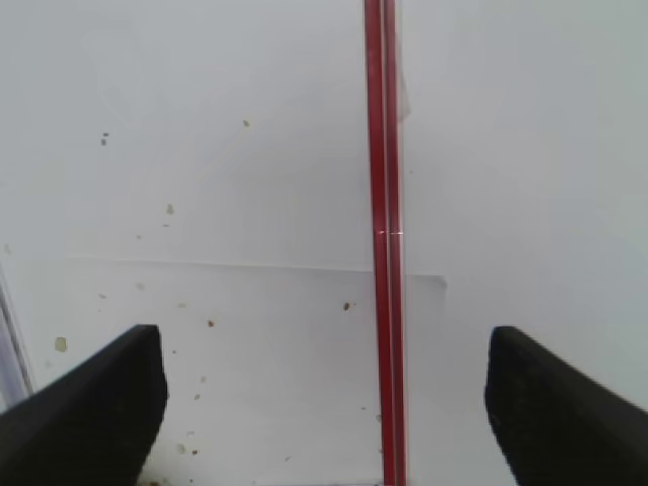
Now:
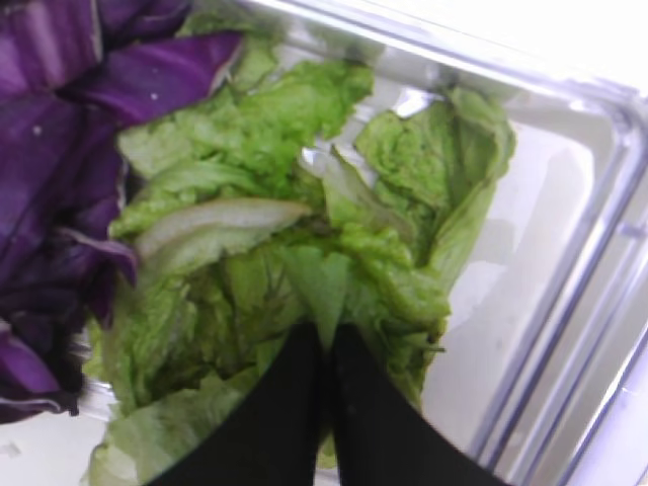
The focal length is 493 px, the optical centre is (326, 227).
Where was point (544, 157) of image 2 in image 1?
out of view
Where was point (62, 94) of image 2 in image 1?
out of view
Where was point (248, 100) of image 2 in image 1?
out of view
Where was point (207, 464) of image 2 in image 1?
on the gripper
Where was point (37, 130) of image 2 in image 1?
out of view
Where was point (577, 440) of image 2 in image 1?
out of view
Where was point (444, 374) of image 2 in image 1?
out of view
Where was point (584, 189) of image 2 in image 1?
out of view
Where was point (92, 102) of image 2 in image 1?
out of view
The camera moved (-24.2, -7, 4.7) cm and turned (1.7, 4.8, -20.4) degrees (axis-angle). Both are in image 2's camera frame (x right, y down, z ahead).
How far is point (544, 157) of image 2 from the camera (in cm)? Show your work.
Same point in image 1: out of view, so can't triangulate
Depth ≈ 12.7 cm
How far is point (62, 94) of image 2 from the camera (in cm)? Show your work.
Same point in image 1: out of view, so can't triangulate
Depth ≈ 10.6 cm
